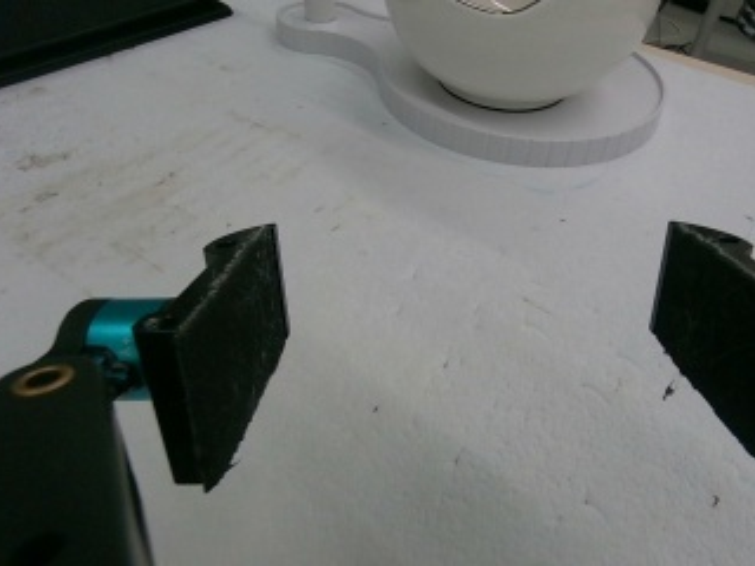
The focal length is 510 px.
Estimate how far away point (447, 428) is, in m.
0.153
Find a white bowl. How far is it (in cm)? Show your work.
Location: (515, 53)
Opposite edges: (414, 55), (628, 55)
Span in pixels = 628 − 414 = 214 px
True span ≈ 10.0 cm
Distance = focal length × true span / span in pixels = 510 × 10.0 / 214 = 23.8 cm
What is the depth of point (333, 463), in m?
0.144
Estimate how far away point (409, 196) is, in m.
0.232
